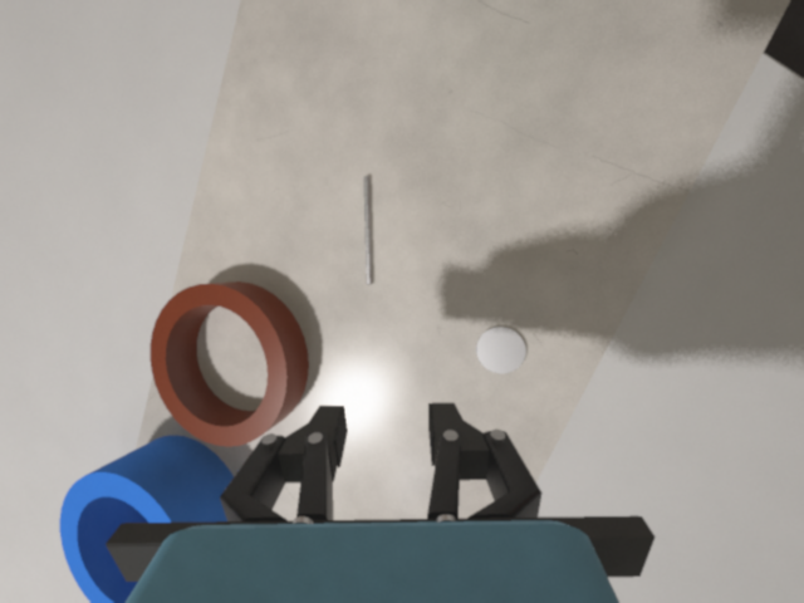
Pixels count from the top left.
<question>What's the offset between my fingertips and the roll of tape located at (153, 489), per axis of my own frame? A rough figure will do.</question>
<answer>6 inches to the left, 4 inches down and 2 inches forward</answer>
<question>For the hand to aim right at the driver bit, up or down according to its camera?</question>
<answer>Up</answer>
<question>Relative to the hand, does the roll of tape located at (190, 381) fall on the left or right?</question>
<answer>Left</answer>
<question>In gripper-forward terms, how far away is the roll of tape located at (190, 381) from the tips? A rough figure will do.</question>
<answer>About 3 inches</answer>
